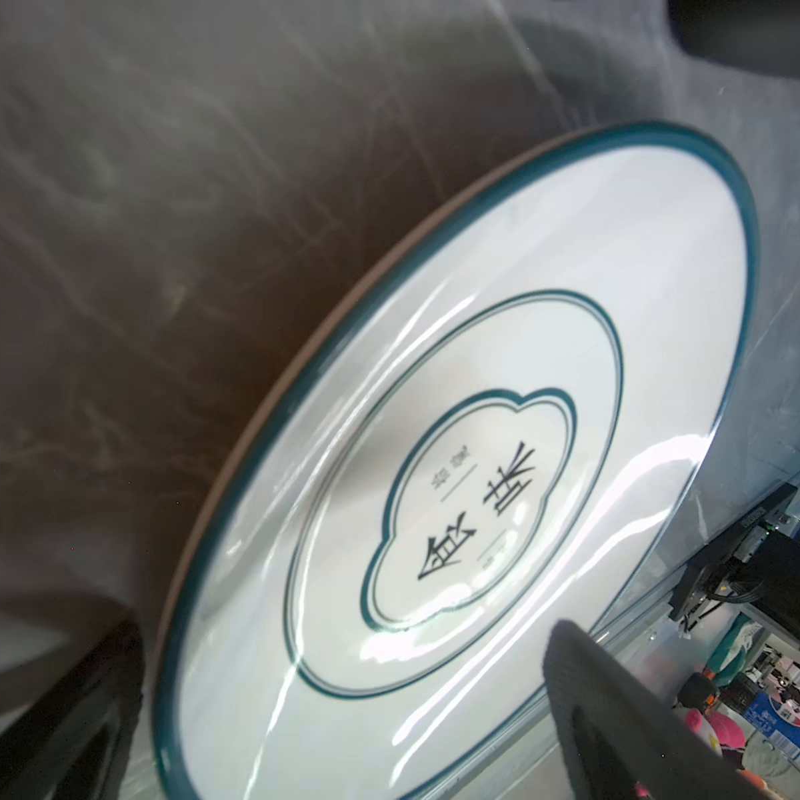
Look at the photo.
<question>Looking at this frame, should the TCP go left to align with the cream plate at (459, 473)? Yes or no?</question>
<answer>No.</answer>
<question>According to the camera on the gripper, do we move up or down to point at the cream plate at (459, 473)? Reply in plain English.</question>
<answer>To face the cream plate at (459, 473) head-on, the arm should shift in its camera frame up.</answer>
<question>How far should the end effector advance along its axis to be level with the cream plate at (459, 473)? Reply in plain English.</question>
<answer>Projected onto the approach axis, the distance from the fingertips to the cream plate at (459, 473) comes to 1.3 inches.</answer>
